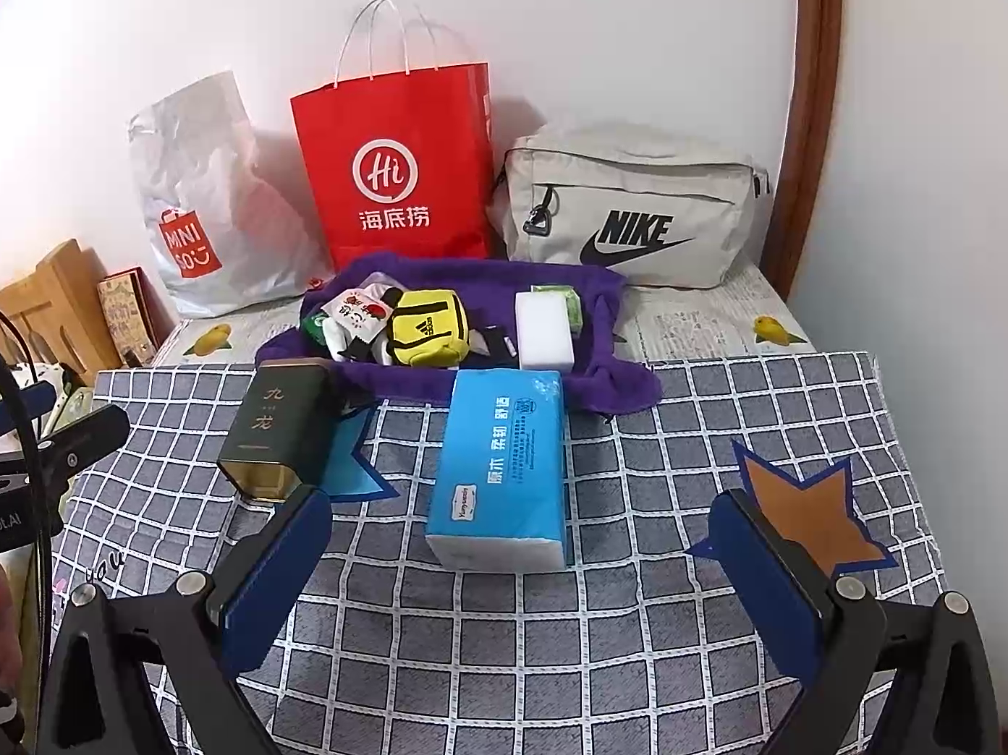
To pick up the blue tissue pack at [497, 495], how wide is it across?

8.6 cm

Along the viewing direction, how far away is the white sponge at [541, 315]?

43.5 cm

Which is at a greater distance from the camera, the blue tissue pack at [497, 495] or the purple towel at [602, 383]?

the purple towel

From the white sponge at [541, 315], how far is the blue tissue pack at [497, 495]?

20.6 cm

